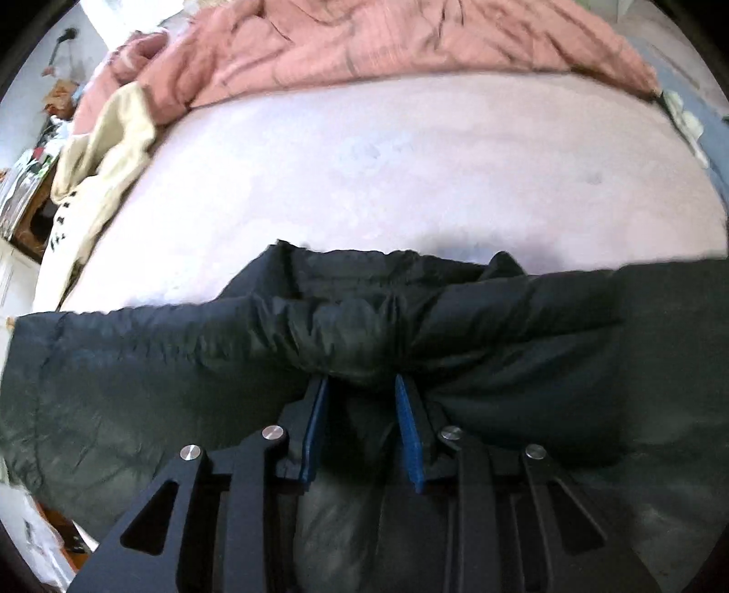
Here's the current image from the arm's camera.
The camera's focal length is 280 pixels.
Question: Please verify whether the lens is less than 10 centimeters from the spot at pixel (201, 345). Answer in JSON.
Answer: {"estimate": false}

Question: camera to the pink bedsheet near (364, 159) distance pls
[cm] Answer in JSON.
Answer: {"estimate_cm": 20.3}

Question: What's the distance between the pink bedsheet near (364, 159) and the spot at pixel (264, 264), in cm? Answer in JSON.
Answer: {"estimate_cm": 12.0}

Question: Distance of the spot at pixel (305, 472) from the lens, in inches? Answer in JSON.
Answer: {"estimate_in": 2.6}

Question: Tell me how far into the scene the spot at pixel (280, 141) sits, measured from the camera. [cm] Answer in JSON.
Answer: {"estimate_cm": 24.3}

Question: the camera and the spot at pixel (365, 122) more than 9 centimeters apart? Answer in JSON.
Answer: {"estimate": true}

